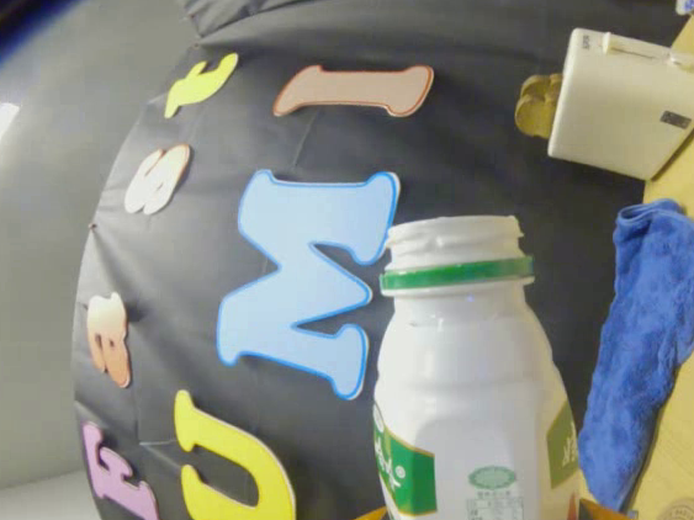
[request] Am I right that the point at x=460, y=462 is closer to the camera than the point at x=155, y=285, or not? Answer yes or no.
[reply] Yes.
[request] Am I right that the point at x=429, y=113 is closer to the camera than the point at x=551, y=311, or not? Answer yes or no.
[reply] No.
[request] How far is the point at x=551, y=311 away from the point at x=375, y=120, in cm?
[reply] 48 cm.
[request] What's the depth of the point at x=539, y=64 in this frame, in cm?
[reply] 57 cm.
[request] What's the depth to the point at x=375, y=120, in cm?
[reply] 68 cm.
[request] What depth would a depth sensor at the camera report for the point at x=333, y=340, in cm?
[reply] 61 cm.
